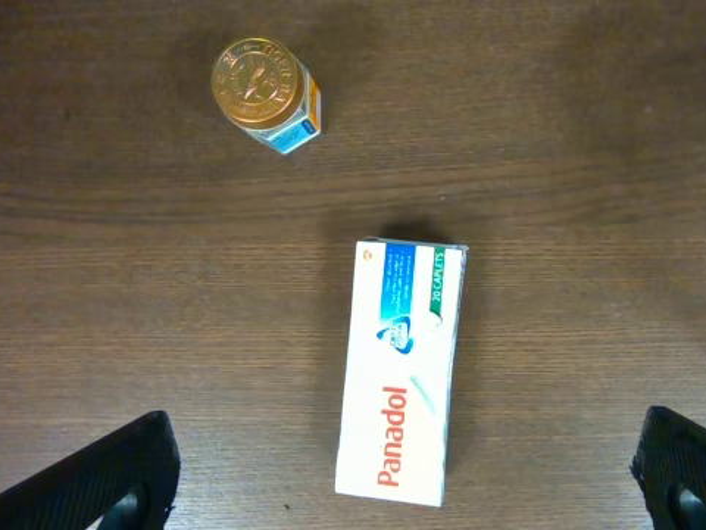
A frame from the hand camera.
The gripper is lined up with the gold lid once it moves 0.068 m to the left and 0.056 m up.
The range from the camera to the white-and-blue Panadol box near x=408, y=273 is 0.223 m.
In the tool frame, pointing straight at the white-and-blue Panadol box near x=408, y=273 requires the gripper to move down.
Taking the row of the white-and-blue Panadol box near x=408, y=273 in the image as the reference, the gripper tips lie below it.
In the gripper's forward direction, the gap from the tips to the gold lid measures 0.152 m.
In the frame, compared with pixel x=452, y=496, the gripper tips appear higher.
